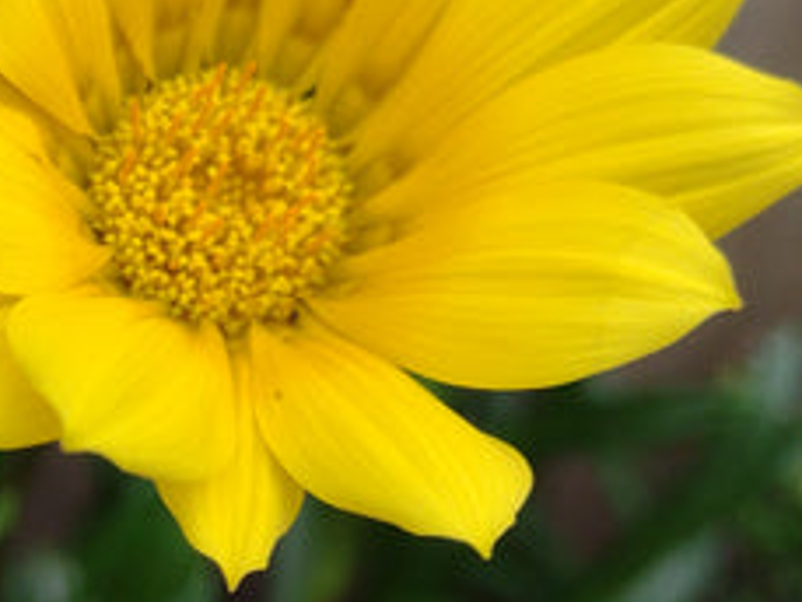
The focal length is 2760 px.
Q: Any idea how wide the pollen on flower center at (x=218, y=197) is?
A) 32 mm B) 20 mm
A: B
